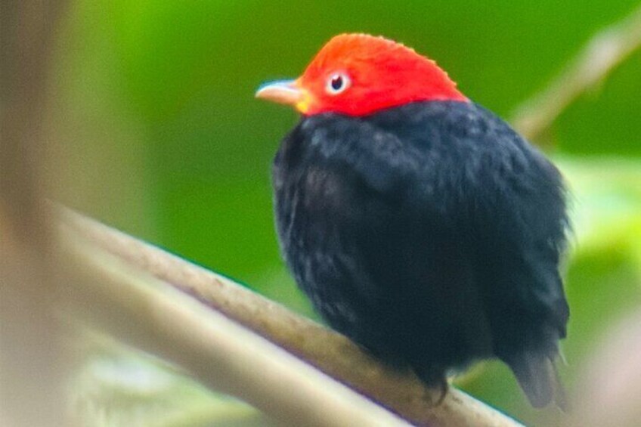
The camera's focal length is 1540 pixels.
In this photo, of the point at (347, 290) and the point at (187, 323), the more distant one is the point at (347, 290).
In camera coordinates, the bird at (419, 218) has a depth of 311 millimeters.
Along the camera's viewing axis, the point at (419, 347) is 325 millimeters out.
